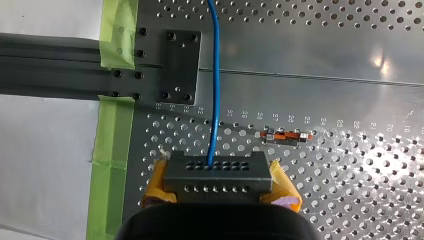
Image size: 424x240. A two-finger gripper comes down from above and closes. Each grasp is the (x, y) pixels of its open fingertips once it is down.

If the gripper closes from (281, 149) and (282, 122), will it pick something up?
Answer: Yes

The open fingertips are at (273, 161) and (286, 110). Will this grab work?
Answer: Yes

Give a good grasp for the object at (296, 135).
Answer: [[282, 152], [283, 119]]

